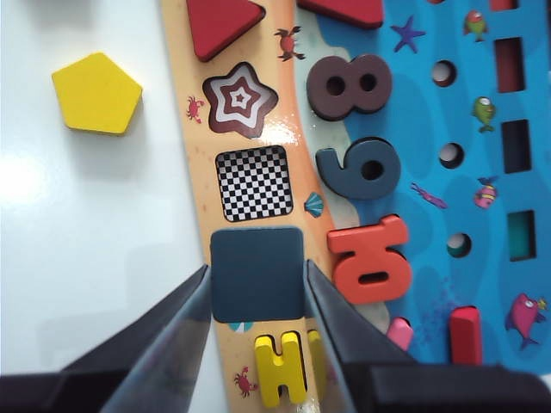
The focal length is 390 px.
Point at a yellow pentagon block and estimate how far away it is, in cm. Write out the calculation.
Pixel: (98, 96)
Endpoints: (89, 56), (111, 132)
Apparent size = √((111 − 89)² + (132 − 56)²) = 79 px
Actual size ≈ 3.2 cm
Distance = focal length × actual size ÷ apparent size = 390 × 3.2 ÷ 79 = 15.8 cm
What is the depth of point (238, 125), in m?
0.186
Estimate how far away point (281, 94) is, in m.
0.183
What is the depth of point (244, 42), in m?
0.180
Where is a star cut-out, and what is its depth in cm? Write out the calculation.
Pixel: (232, 114)
Endpoints: (236, 66), (248, 137)
Apparent size = √((248 − 236)² + (137 − 66)²) = 72 px
Actual size ≈ 3.3 cm
Distance = focal length × actual size ÷ apparent size = 390 × 3.3 ÷ 72 = 17.9 cm
